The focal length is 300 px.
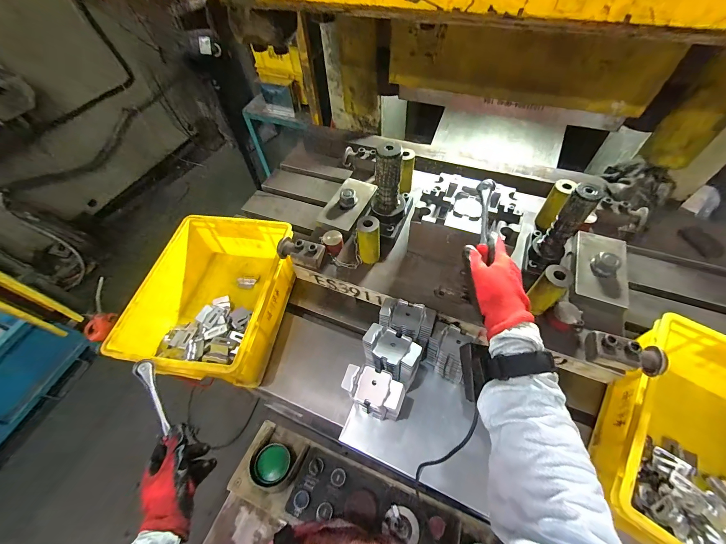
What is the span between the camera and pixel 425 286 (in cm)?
57.2

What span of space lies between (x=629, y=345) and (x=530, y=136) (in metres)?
0.963

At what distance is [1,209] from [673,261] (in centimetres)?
320.1

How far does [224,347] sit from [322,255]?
27.6 cm

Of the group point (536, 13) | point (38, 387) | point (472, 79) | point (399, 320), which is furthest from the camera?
point (38, 387)

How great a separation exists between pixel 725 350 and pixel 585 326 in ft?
0.738

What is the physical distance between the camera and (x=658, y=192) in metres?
0.736

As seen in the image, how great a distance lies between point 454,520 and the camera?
0.568 metres

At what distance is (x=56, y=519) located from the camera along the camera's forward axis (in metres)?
1.389

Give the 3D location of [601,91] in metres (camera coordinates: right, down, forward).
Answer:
(0.210, -0.159, 0.269)

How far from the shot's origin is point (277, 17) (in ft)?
1.019

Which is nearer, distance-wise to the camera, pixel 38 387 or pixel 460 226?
pixel 460 226

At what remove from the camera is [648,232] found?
0.788 meters

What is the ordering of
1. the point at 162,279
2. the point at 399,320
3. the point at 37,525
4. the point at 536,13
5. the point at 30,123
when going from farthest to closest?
the point at 30,123 → the point at 37,525 → the point at 162,279 → the point at 399,320 → the point at 536,13

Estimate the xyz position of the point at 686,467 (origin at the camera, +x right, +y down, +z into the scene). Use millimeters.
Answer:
(505, 306, 476)

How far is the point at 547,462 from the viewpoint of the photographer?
0.916 ft

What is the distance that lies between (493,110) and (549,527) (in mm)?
1351

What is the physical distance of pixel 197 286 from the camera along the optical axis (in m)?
0.766

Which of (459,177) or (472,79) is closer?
(472,79)

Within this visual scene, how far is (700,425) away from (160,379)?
5.953 ft

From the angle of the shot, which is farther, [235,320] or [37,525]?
[37,525]

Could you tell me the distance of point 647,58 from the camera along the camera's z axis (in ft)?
0.790

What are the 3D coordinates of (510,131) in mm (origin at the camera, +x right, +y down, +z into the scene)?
(570, -545, 1179)
